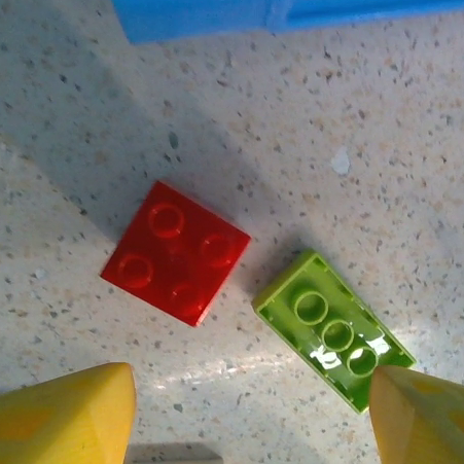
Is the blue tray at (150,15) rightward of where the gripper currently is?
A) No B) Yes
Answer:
A
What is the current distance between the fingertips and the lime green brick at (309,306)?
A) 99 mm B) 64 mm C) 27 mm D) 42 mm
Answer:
B
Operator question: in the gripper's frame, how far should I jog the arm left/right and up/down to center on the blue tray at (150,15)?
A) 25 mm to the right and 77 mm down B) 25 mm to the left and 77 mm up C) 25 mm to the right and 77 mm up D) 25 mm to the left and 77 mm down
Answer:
B
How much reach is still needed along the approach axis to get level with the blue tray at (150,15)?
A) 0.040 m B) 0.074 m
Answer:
A
